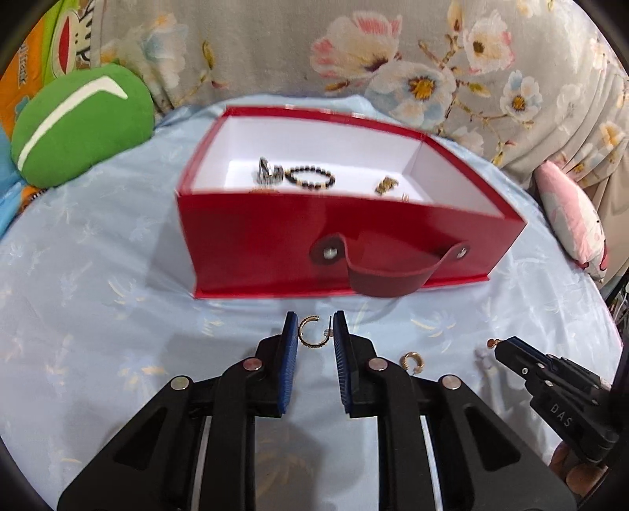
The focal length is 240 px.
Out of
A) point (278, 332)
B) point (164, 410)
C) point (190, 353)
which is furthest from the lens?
point (278, 332)

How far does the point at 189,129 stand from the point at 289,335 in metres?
0.44

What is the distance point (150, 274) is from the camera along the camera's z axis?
17.3 cm

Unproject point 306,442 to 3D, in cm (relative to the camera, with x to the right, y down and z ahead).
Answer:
(-0.5, 11.0, 11.1)

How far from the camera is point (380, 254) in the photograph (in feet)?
0.56

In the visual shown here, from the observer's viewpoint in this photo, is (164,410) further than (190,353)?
No

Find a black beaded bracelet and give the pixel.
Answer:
(310, 177)

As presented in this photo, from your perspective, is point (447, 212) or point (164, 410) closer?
point (164, 410)

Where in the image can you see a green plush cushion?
(78, 122)

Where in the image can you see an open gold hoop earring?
(313,337)

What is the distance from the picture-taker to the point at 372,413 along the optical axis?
0.06 metres

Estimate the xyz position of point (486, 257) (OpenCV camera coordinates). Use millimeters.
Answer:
(183, 2, 211)

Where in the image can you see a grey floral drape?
(393, 51)

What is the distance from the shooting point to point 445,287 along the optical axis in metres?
0.22

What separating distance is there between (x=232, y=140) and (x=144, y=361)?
299mm

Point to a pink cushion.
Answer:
[570,227]

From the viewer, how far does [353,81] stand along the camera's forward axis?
16.66 inches

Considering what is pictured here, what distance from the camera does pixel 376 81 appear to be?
42.2 centimetres

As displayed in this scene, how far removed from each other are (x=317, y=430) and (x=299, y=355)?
0.05 meters

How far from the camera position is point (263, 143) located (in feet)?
1.06

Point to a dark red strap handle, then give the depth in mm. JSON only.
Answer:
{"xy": [392, 282], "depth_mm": 139}

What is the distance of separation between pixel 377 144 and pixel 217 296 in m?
0.33

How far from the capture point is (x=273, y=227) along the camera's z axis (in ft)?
0.46
